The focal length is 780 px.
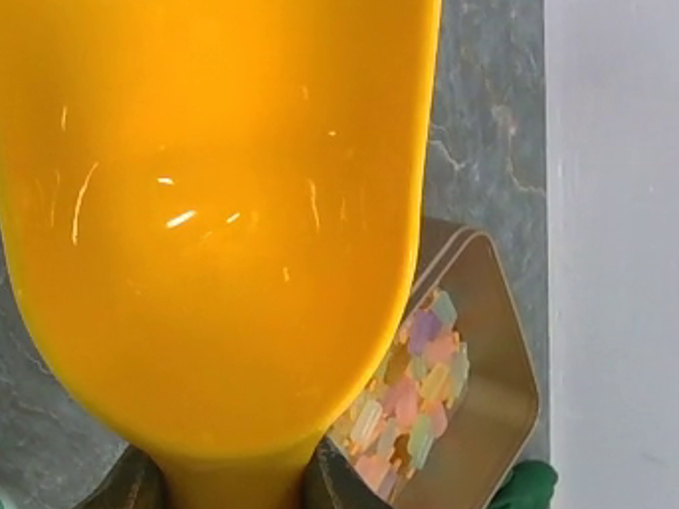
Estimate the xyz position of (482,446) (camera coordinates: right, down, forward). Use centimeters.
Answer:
(9.7, 13.2, 53.4)

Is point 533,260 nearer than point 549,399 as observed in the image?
Yes

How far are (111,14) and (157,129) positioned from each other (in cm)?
1.5

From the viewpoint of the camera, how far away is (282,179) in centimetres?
10.9

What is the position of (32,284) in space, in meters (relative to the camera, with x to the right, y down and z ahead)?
(-0.042, 0.004, 0.103)

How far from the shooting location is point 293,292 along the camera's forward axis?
0.367 ft

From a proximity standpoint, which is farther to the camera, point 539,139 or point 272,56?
point 539,139

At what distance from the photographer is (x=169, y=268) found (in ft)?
0.350

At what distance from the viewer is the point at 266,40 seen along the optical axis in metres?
0.105

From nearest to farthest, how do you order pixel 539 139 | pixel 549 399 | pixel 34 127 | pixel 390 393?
pixel 34 127
pixel 390 393
pixel 539 139
pixel 549 399

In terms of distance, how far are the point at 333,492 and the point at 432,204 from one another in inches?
15.42

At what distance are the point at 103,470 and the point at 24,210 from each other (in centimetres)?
26.6

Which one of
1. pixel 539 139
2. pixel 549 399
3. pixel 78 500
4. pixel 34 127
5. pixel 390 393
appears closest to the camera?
pixel 34 127

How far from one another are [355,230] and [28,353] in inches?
8.97

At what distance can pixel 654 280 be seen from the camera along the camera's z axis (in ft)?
1.951

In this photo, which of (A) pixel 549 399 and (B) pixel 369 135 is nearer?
(B) pixel 369 135

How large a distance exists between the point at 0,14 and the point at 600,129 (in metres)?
0.531

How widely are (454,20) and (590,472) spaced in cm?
44.0

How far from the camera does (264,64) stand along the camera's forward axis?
0.105 meters

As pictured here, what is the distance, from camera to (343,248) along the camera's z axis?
0.370 ft

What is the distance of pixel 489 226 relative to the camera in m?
0.549

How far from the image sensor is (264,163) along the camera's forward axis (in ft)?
0.355

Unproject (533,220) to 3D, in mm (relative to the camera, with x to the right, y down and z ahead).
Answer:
(141, -23, 594)
